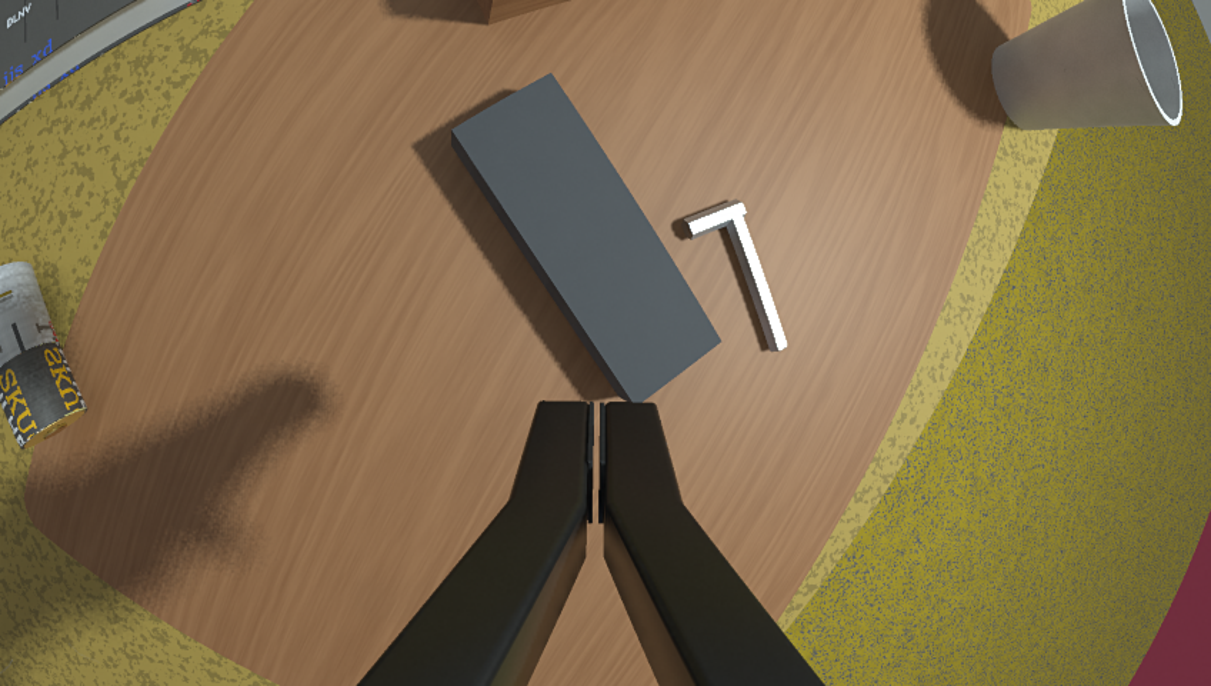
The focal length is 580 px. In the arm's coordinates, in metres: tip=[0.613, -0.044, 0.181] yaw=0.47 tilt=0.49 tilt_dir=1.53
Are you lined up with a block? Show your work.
Block: at (586, 237)
Spot straight below the gripper: (521, 363)
Gap right in the image ~ 0.018 m
Gap up in the image ~ 0.042 m
Image right, in the arm's axes = (cos(yaw), sin(yaw)) = (cos(0.47), sin(0.47)) = (0.892, 0.453)
Image up, in the arm's axes = (-sin(yaw), cos(yaw)) = (-0.453, 0.892)
Move = gap right * image right + gap up * image up = 0.018 * (0.892, 0.453) + 0.042 * (-0.453, 0.892) = (-0.003, 0.046) m
Target = tip + move = (0.613, -0.044) + (-0.003, 0.046) = (0.610, 0.002) m
Length of the move = sqrt((-0.003)**2 + 0.046**2) = 0.046 m
Lined up (within 0.02 m)? 0.046 >= 0.02, so no
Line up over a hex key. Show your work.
Hex key: at (746, 259)
Spot straight below the gripper: (521, 363)
Gap right in the image ~ 0.084 m
Gap up in the image ~ 0.039 m
Image right, in the arm's axes = (cos(yaw), sin(yaw)) = (cos(0.47), sin(0.47)) = (0.892, 0.453)
Image up, in the arm's axes = (-sin(yaw), cos(yaw)) = (-0.453, 0.892)
Move = gap right * image right + gap up * image up = 0.084 * (0.892, 0.453) + 0.039 * (-0.453, 0.892) = (0.057, 0.073) m
Target = tip + move = (0.613, -0.044) + (0.057, 0.073) = (0.670, 0.029) m
Length of the move = sqrt(0.057**2 + 0.073**2) = 0.093 m
Lined up to begin with (within 0.02 m)? 0.093 >= 0.02, so no
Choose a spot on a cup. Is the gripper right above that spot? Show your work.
Cup: at (1091, 69)
Spot straight below the gripper: (521, 363)
Gap right in the image ~ 0.259 m
Gap up in the image ~ 0.148 m
Image right, in the arm's axes = (cos(yaw), sin(yaw)) = (cos(0.47), sin(0.47)) = (0.892, 0.453)
Image up, in the arm's axes = (-sin(yaw), cos(yaw)) = (-0.453, 0.892)
Move = gap right * image right + gap up * image up = 0.259 * (0.892, 0.453) + 0.148 * (-0.453, 0.892) = (0.164, 0.249) m
Target = tip + move = (0.613, -0.044) + (0.164, 0.249) = (0.777, 0.205) m
Length of the move = sqrt(0.164**2 + 0.249**2) = 0.298 m
Lined up (within 0.02 m)? 0.298 >= 0.02, so no
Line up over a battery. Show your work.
Battery: at (33, 362)
Spot straight below the gripper: (521, 363)
Gap right in the image ~ -0.181 m
Gap up in the image ~ 0.003 m
Image right, in the arm's axes = (cos(yaw), sin(yaw)) = (cos(0.47), sin(0.47)) = (0.892, 0.453)
Image up, in the arm's axes = (-sin(yaw), cos(yaw)) = (-0.453, 0.892)
Move = gap right * image right + gap up * image up = -0.181 * (0.892, 0.453) + 0.003 * (-0.453, 0.892) = (-0.163, -0.079) m
Target = tip + move = (0.613, -0.044) + (-0.163, -0.079) = (0.450, -0.123) m
Length of the move = sqrt((-0.163)**2 + (-0.079)**2) = 0.181 m
Lined up to begin with (within 0.02 m)? 0.181 >= 0.02, so no
